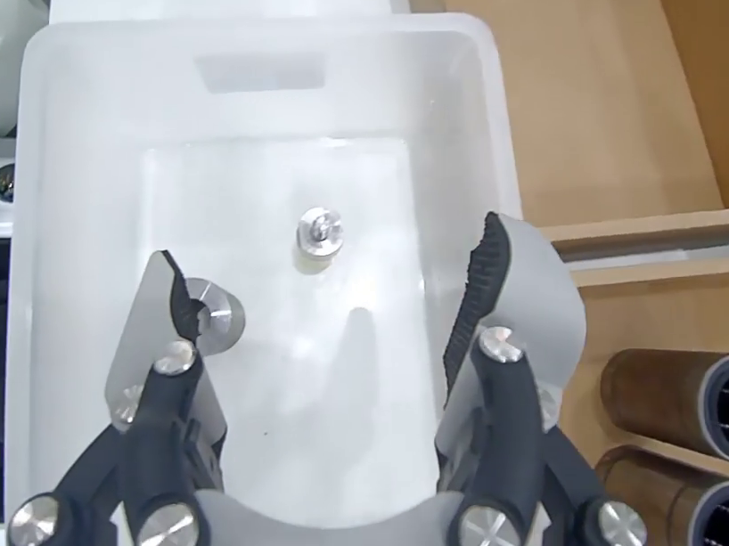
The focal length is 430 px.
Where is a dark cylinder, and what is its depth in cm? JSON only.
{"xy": [685, 392], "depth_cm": 19.7}
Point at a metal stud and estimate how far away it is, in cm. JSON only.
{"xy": [323, 236], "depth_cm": 21.2}
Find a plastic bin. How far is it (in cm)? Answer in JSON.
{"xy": [258, 30], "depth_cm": 18.3}
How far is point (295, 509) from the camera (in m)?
0.232
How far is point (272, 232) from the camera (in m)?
0.259
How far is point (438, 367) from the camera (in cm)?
24.9
